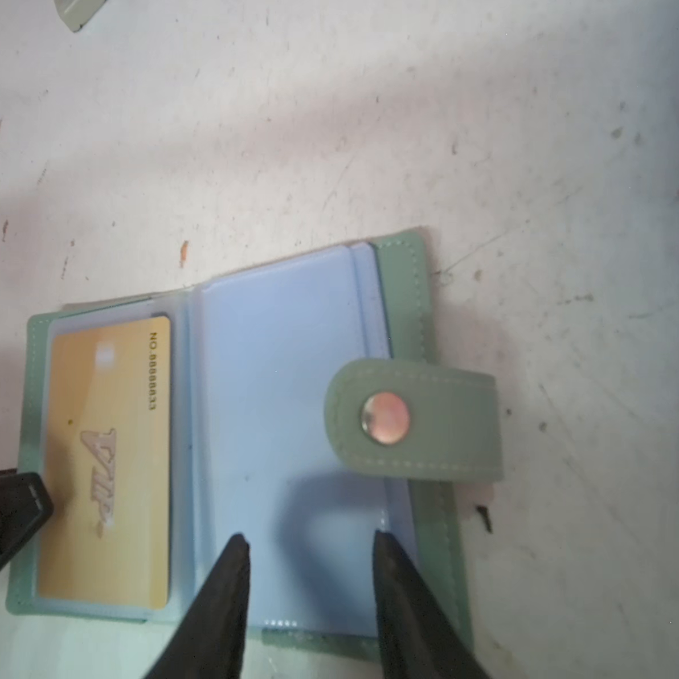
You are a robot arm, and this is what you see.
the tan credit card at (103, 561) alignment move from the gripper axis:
left: 7 cm; down: 3 cm
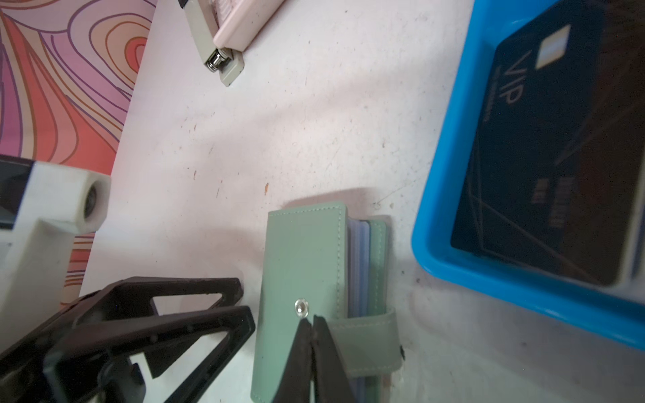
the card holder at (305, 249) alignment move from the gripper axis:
left: 0 cm; up: 1 cm
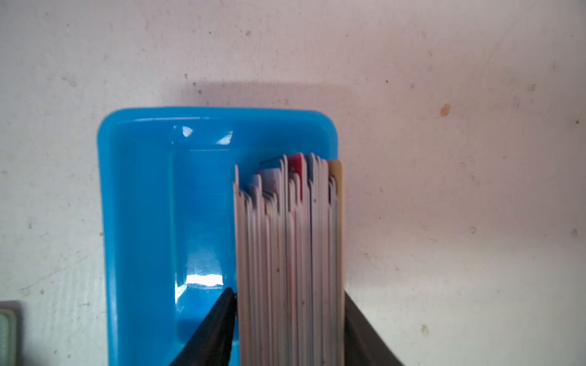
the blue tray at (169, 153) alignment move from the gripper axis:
left: 6 cm; up: 5 cm
